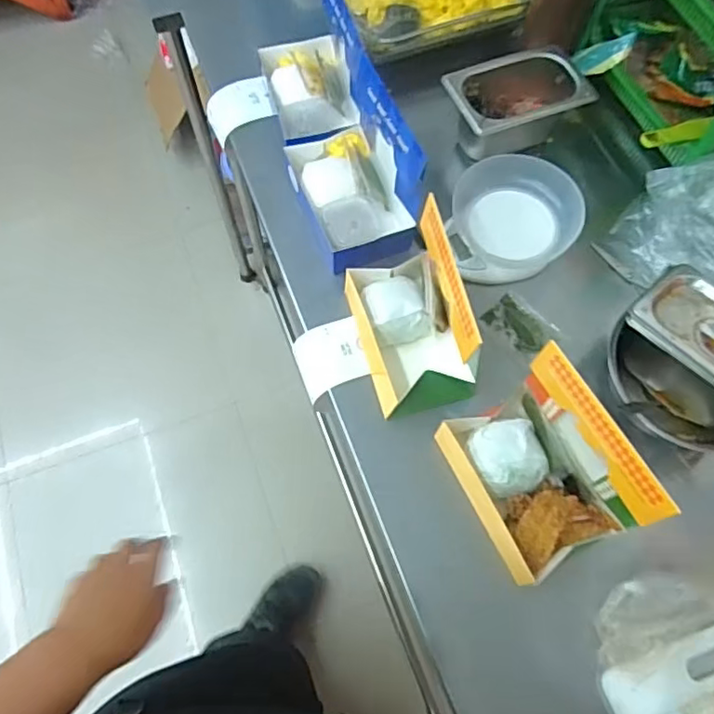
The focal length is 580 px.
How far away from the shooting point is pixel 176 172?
1804 millimetres

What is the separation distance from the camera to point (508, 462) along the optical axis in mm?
598

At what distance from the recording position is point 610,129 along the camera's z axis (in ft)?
2.85

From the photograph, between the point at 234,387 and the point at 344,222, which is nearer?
the point at 344,222

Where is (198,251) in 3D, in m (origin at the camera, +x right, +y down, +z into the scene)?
(-0.492, -0.328, 1.801)

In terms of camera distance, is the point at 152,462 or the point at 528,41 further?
the point at 152,462

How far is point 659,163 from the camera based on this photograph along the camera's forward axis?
2.647 feet

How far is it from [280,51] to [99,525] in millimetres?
1378

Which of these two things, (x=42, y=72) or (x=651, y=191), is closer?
(x=651, y=191)

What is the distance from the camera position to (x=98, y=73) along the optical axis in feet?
7.36

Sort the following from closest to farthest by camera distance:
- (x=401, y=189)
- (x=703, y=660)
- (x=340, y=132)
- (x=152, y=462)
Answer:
(x=703, y=660) < (x=401, y=189) < (x=340, y=132) < (x=152, y=462)

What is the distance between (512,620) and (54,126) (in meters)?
2.42

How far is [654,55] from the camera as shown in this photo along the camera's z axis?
85.3 centimetres

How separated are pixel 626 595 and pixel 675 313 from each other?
0.29 metres

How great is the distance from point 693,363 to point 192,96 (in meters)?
0.96

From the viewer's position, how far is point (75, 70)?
2.20 m

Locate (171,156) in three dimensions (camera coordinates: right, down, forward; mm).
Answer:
(-575, -622, 1800)

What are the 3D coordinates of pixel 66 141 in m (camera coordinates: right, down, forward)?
(-1.151, -0.853, 2.298)

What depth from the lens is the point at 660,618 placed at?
54.9 centimetres

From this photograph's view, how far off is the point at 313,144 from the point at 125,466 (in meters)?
1.27

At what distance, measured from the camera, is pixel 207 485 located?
1.66 metres

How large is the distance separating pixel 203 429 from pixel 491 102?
4.091 feet

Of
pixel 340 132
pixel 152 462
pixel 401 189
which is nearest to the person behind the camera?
pixel 401 189
